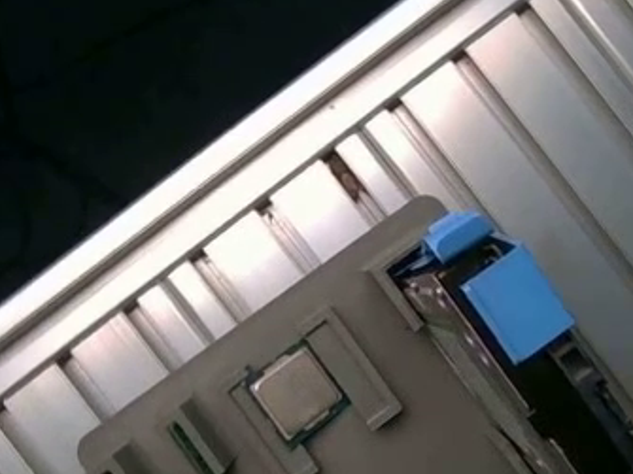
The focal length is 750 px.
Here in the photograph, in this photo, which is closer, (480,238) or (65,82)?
(480,238)

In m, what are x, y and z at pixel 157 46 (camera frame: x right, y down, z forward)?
(-0.247, -0.299, 1.206)

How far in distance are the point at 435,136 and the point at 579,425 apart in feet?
0.631

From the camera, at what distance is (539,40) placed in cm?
36.3

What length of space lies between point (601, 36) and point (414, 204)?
0.413 feet

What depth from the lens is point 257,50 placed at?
119.9 centimetres

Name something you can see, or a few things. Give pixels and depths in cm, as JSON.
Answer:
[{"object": "grey tray", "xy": [393, 461], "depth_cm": 34.5}, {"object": "disk", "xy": [581, 429], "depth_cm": 19.8}, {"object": "edge rail", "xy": [344, 82], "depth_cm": 36.6}]

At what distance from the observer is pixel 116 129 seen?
3.945 ft

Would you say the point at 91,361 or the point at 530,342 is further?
the point at 91,361

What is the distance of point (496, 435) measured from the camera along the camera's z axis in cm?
32.8

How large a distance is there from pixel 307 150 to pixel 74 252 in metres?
0.121

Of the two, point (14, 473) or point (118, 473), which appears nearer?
point (118, 473)

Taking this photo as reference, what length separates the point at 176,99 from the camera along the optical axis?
120.0 cm

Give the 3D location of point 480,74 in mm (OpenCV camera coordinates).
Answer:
(81, -80, 365)

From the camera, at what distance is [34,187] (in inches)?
47.56

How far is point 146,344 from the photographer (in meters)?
0.364

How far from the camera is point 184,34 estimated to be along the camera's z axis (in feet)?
3.955

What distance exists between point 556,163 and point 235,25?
3.047ft
